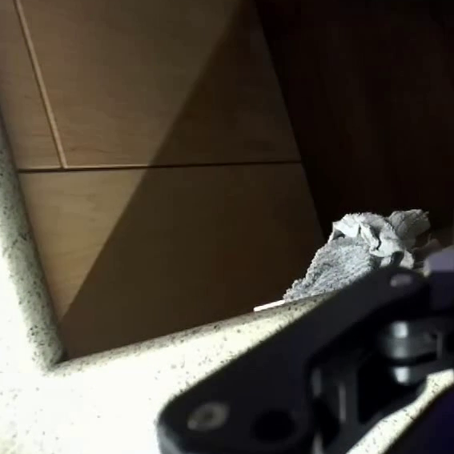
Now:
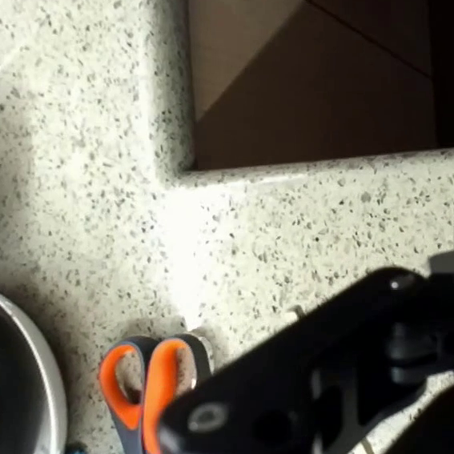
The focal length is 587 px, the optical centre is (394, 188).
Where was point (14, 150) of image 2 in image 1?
out of view
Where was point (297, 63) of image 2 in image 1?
[150, 223]
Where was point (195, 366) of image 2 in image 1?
out of view
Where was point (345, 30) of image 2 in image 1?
[194, 171]
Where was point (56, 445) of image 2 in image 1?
out of view
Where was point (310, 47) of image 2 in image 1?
[160, 204]
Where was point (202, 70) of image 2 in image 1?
[61, 274]
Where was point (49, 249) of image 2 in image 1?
out of view
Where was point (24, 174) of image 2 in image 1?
out of view
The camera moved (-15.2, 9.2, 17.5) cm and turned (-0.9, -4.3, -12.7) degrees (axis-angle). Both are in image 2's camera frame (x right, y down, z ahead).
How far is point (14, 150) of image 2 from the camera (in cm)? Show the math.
In image 1: out of view, so can't triangulate
Depth by eye ≈ 39.0 cm
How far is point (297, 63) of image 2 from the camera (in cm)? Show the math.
In image 1: (150, 223)
Lens distortion: small
Without the rotation = (150, 223) rotated by (0.9, 4.3, 12.7) degrees = (199, 165)
Disparity in y = 165 − 63 = 102 px
Pixels from centre = 165 − 188 = -23 px
Depth = (focal length × move down − pixels from centre × move ahead) / disparity = (587 × 9.2 − (-23) × 17.5) / 102 = (5400.4 − (-402.5)) / 102 = 5802.9 / 102 = 56.9 cm
